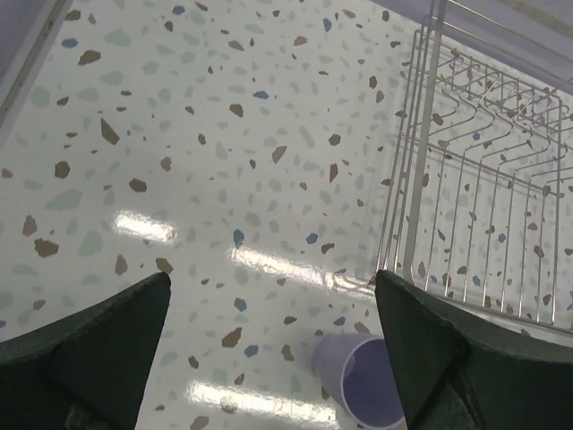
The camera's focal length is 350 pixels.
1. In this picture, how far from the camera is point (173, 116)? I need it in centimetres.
40.3
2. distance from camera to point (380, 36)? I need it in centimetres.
51.1
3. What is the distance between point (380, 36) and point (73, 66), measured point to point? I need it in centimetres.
40.7
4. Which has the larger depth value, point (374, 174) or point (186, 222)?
point (374, 174)
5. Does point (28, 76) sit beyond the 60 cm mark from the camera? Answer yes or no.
no
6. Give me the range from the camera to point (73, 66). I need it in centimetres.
38.2
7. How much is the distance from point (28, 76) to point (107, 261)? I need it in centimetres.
21.7
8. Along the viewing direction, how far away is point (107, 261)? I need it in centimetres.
35.7
